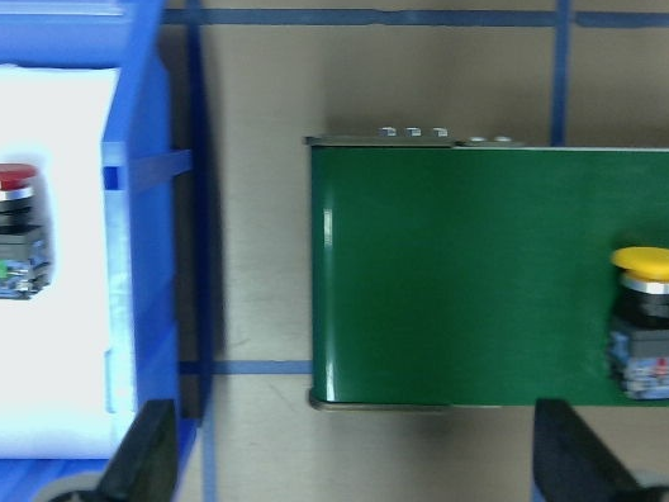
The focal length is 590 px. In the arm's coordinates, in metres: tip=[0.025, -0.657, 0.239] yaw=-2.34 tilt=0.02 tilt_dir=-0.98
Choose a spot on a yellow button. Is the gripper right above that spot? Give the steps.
Yellow button: at (654, 264)
Spot straight below the gripper: (337, 272)
Offset right in the picture ~ 0.172 m
Offset up in the picture ~ 0.004 m
Picture right, in the arm's axes = (cos(yaw), sin(yaw)) = (cos(-2.34), sin(-2.34)) = (-0.696, -0.718)
Picture up, in the arm's axes = (-sin(yaw), cos(yaw)) = (0.718, -0.696)
Move = offset right * picture right + offset up * picture up = 0.172 * (-0.696, -0.718) + 0.004 * (0.718, -0.696) = (-0.117, -0.126) m
New position = tip + move = (0.025, -0.657) + (-0.117, -0.126) = (-0.092, -0.783) m
Length of the move = sqrt((-0.117)**2 + (-0.126)**2) = 0.172 m
Lined up (within 0.02 m)? 0.172 >= 0.02, so no
